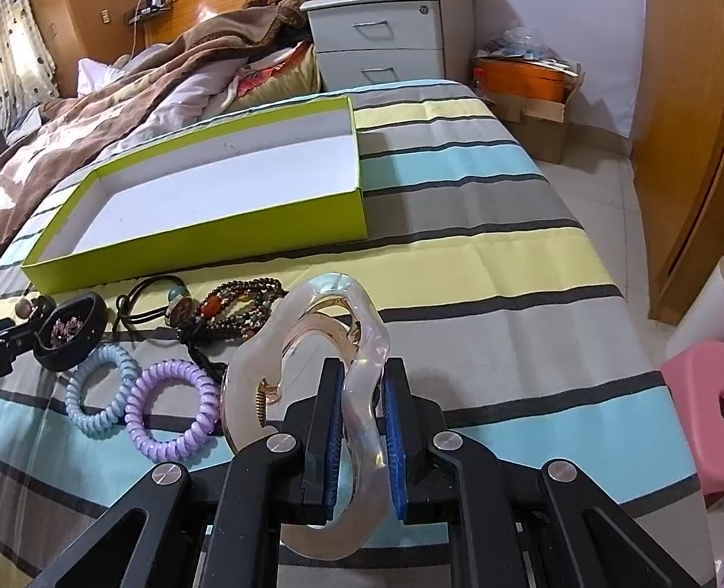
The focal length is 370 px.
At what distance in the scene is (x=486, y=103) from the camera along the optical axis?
97.6 cm

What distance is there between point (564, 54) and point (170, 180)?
1.33m

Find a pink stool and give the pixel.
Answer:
(723, 409)

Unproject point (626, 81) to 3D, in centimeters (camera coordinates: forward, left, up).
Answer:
(90.2, -94.0, 73.6)

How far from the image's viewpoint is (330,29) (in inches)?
33.62

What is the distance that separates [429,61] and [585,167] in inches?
26.11

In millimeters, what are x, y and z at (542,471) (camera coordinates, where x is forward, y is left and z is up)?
(64, -37, -37)

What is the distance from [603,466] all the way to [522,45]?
1.30 m

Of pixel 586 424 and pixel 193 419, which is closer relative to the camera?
pixel 586 424

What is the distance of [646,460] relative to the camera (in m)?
0.10

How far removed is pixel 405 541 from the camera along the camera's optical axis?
0.11 m

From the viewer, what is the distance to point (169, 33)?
151.5cm

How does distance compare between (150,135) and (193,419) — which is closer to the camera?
(193,419)

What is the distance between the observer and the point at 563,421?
0.409 feet

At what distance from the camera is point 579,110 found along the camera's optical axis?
108.7 centimetres

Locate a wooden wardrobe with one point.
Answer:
(723, 83)

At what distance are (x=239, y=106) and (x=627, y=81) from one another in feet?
4.23

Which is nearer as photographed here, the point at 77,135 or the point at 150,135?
the point at 150,135

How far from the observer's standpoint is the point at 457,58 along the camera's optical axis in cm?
91.4
